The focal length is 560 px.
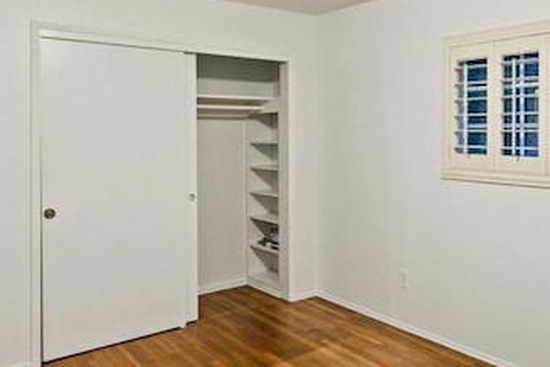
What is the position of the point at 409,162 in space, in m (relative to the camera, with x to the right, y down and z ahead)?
(0.99, -0.15, 3.98)

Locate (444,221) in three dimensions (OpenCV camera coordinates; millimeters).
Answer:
(1177, 262, 3700)

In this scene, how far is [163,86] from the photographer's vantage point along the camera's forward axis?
425cm

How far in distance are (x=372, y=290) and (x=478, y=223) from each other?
1251 millimetres

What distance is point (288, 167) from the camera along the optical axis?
16.0 ft

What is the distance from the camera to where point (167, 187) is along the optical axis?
14.1ft

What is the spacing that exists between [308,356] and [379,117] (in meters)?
1.86

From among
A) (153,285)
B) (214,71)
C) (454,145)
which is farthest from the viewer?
(214,71)

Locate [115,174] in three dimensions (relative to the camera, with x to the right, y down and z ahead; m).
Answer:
(-1.07, -0.06, 4.10)

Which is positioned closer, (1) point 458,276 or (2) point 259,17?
(1) point 458,276

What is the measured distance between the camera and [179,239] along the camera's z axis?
439cm

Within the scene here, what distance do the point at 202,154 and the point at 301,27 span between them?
1.47m

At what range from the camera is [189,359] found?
12.4 ft

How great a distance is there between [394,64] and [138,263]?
2.37 meters

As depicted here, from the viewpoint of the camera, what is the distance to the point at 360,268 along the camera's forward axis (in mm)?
4526

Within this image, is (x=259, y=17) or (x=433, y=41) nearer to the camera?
(x=433, y=41)

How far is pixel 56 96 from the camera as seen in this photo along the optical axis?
12.7ft

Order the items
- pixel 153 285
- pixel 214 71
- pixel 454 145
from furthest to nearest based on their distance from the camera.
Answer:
pixel 214 71
pixel 153 285
pixel 454 145

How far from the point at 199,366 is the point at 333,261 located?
5.31 feet

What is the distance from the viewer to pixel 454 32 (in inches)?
140

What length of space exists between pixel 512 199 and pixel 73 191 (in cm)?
284

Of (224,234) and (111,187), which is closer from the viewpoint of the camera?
(111,187)

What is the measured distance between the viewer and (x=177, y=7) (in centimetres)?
427
